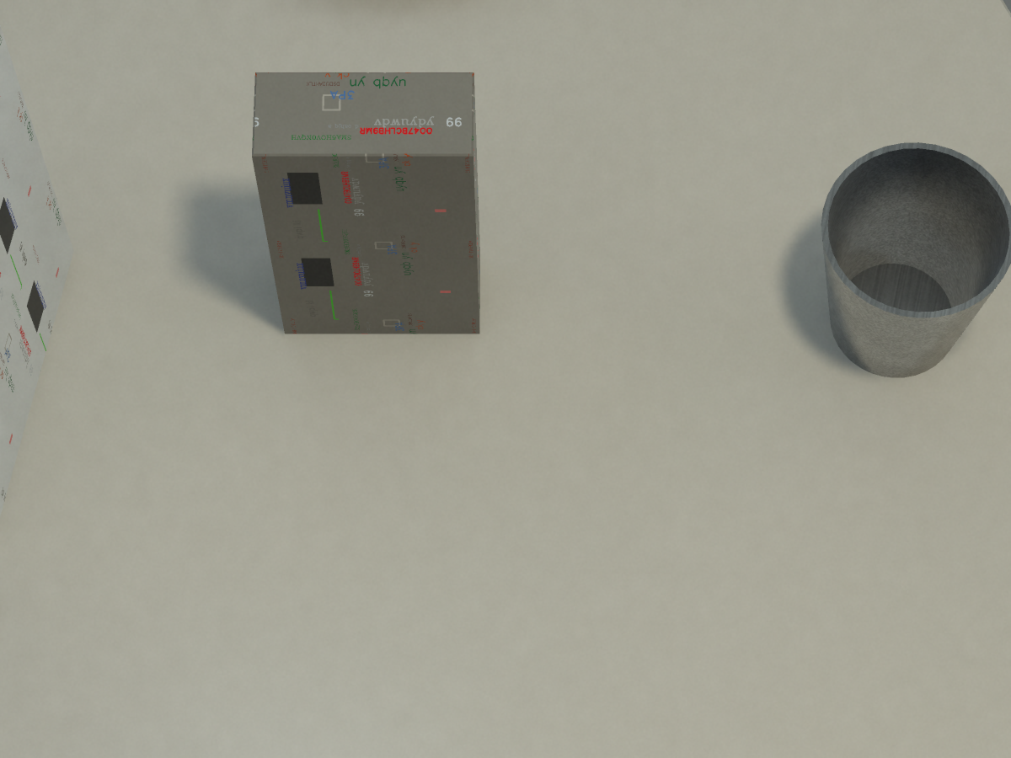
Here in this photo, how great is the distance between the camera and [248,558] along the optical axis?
140.0 centimetres

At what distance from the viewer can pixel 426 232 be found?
1.339m

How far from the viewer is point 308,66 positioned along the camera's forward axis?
150.1 cm

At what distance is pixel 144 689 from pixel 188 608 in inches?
1.69

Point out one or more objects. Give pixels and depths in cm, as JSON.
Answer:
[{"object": "box", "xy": [370, 200], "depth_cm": 130.9}]

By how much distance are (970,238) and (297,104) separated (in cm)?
33.2

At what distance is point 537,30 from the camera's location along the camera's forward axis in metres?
1.508

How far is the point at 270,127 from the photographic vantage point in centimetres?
127.5

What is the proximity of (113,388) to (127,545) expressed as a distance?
8.0 centimetres

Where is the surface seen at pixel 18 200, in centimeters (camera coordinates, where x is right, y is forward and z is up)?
(-21.6, 133.9, 8.0)

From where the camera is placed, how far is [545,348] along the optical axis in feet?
4.726

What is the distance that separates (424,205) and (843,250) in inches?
8.68

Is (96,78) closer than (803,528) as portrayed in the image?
No

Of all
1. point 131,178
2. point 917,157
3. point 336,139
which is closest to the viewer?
point 336,139

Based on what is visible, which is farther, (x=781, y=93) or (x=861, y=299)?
(x=781, y=93)

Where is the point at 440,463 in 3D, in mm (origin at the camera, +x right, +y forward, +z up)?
(-31, 1418, -40)

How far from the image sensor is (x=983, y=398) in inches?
56.25

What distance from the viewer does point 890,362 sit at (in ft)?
4.624
